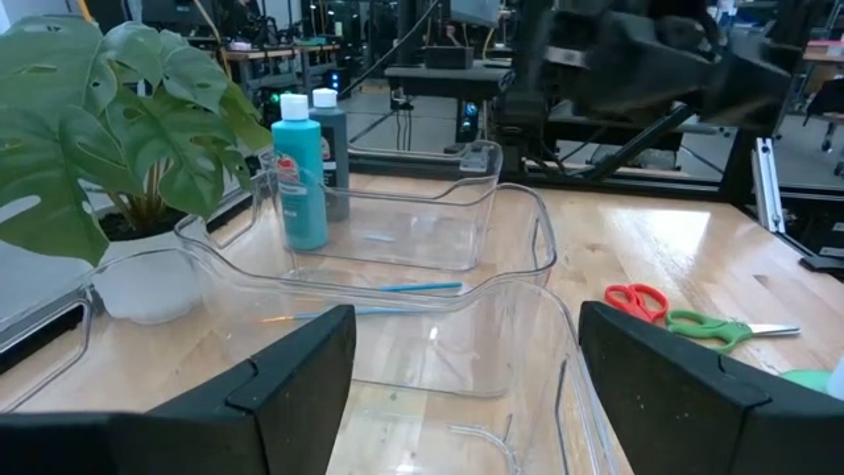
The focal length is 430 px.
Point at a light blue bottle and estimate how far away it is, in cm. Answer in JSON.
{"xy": [297, 137], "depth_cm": 43.2}
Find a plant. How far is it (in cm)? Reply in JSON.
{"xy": [148, 144], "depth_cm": 25.7}
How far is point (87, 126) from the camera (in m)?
0.23
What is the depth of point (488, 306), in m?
0.27
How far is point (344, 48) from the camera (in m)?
4.96
